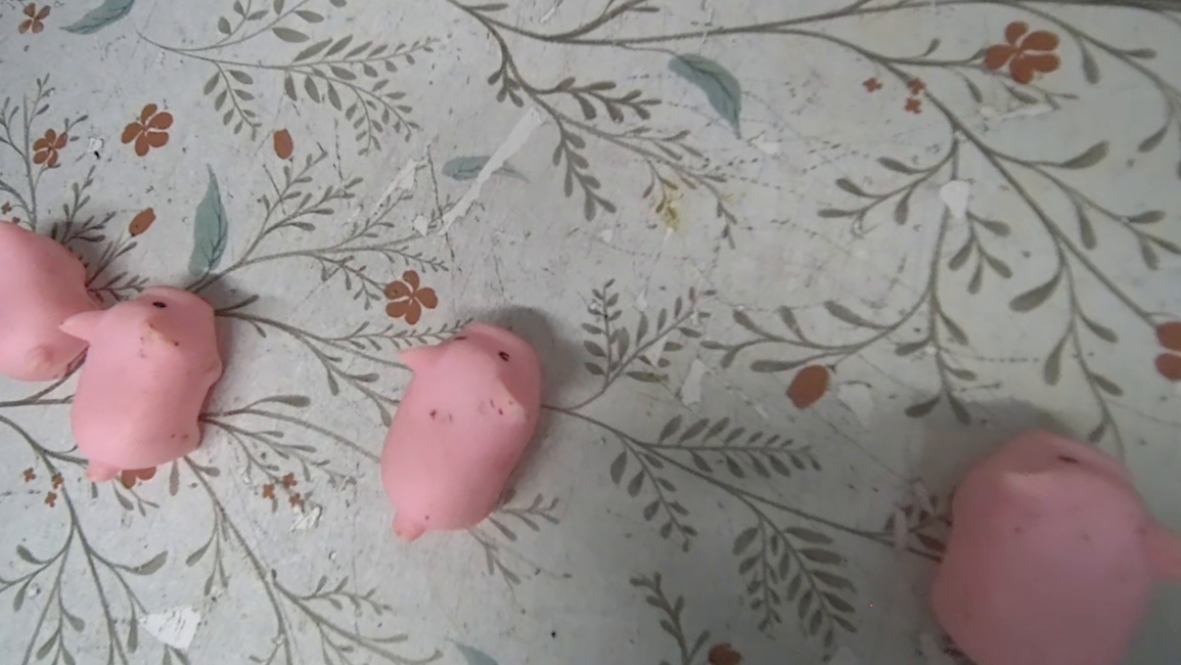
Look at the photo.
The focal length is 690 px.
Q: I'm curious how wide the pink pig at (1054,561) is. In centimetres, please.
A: about 4.0 cm
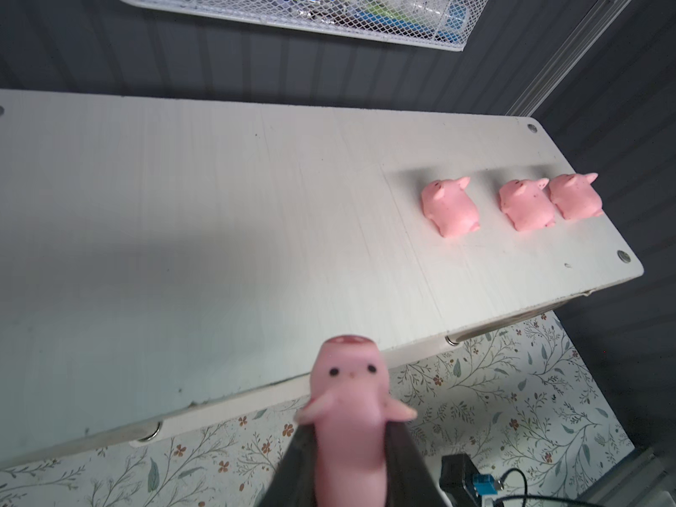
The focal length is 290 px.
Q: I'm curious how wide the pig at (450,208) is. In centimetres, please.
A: about 3.5 cm
